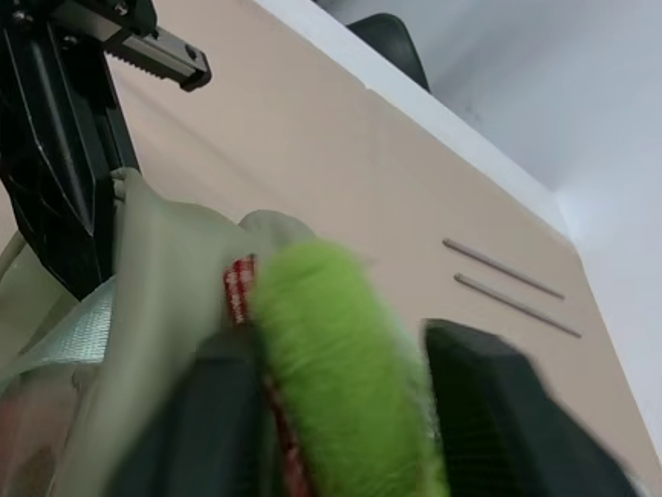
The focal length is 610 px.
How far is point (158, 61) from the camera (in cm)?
18.1
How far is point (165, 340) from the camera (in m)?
0.09
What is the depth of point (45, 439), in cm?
10.5
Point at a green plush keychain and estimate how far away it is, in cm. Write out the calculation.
Position in the image: (352, 384)
Edges: (310, 467), (427, 422)
Span in pixels = sqrt((427 - 310)**2 + (467 - 422)**2) = 125 px
Actual span ~ 1.9 cm
Distance = focal length * actual span / span in pixels = 610 * 1.9 / 125 = 9.3 cm
